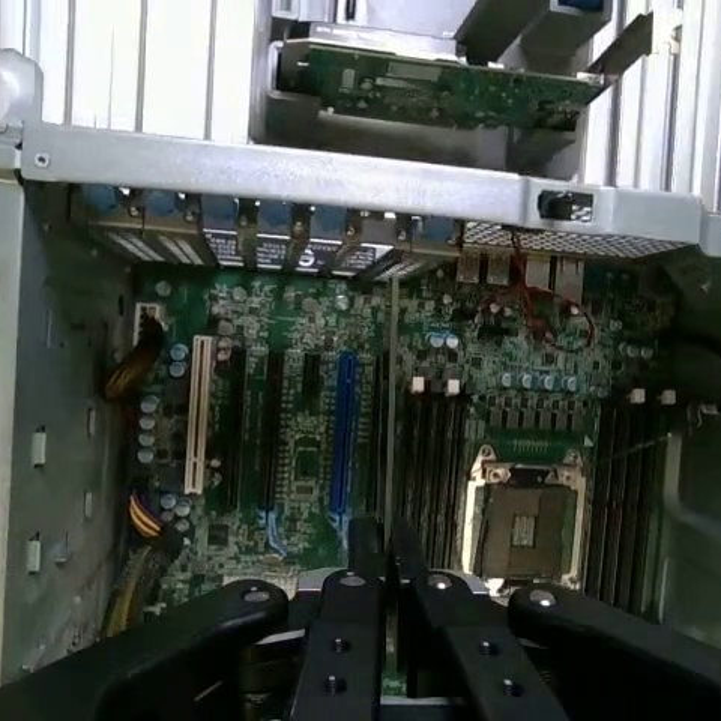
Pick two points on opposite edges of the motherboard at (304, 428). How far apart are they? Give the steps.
Physical size ≈ 27.5 cm
Edges: (133, 434), (599, 419)
Size in pixels = √((599 − 133)² + (434 − 419)²) = 466 px
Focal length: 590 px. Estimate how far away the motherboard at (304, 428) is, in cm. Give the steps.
Distance = focal length × physical size ÷ size in pixels = 590 × 27.5 ÷ 466 = 34.8 cm
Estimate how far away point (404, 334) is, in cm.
34.4
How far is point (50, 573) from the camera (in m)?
0.226
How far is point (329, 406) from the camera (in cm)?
34.0
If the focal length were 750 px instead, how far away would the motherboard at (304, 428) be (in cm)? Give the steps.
Distance = focal length × physical size ÷ size in pixels = 750 × 27.5 ÷ 466 = 44.3 cm
